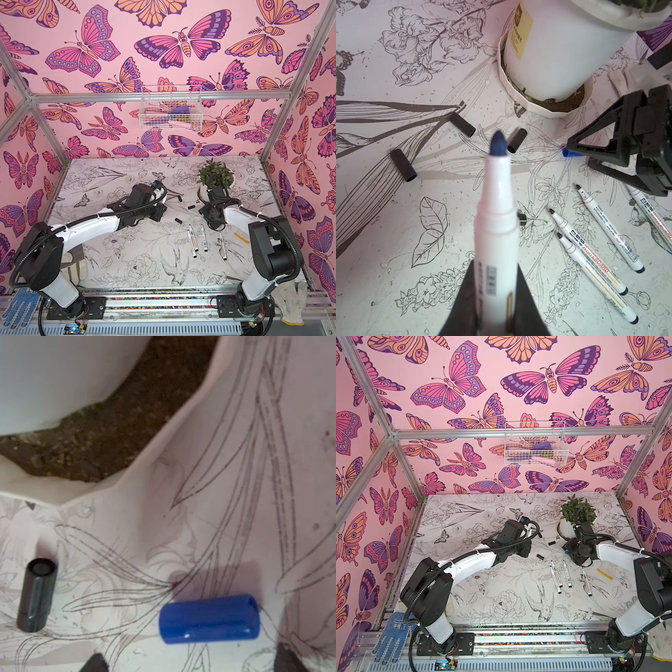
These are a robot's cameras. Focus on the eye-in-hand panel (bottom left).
The length of the blue cap at pixel (207, 619) is what in cm? Just the number.
3.7
